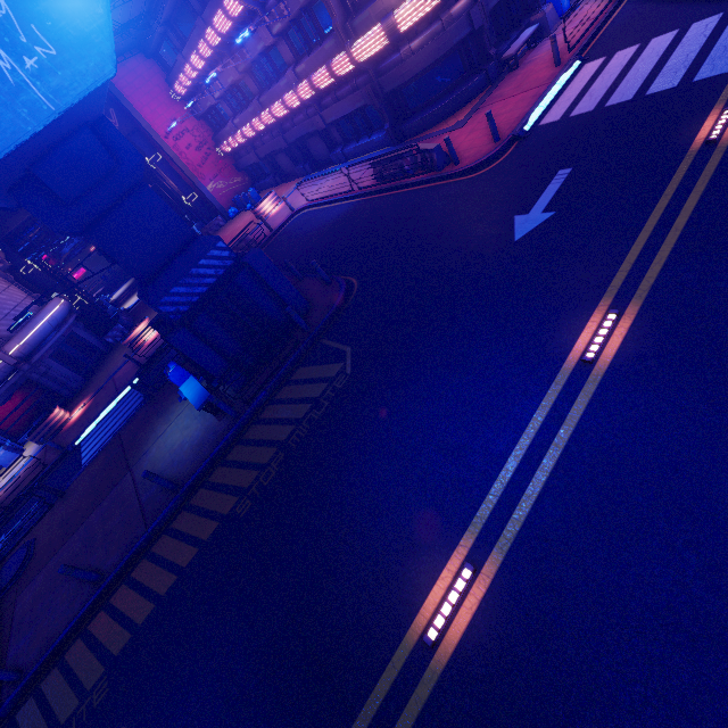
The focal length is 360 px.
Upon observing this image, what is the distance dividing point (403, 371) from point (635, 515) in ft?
16.8

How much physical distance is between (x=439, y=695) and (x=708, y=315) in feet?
22.4

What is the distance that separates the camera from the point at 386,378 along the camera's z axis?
8969 millimetres

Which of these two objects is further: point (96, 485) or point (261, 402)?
point (96, 485)

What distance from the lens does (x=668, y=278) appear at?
6527 mm

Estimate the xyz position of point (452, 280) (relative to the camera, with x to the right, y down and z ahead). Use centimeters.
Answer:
(241, -229, 995)

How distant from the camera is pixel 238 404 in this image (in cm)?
1177

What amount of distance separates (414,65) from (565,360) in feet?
54.8

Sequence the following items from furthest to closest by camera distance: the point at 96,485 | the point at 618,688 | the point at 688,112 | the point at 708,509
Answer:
the point at 96,485 > the point at 688,112 > the point at 708,509 > the point at 618,688

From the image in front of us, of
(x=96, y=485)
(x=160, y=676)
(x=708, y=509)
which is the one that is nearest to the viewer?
(x=708, y=509)

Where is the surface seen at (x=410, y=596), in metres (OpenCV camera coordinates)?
(0.71, 3.58, 5.61)

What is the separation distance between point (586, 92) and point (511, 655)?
52.5 feet

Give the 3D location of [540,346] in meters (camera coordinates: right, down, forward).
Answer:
(3.45, -0.34, 7.11)

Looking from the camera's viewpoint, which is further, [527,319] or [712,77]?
[712,77]

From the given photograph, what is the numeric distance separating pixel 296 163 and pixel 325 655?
30164 mm

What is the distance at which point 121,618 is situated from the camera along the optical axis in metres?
8.86

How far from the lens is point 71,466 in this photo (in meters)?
17.1

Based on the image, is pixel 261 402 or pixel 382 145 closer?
pixel 261 402

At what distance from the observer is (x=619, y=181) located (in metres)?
8.76

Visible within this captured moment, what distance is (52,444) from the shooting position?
18.4 metres

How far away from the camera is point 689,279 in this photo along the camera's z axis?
629cm

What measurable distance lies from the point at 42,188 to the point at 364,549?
36.2 feet

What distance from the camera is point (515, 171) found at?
11.7 metres
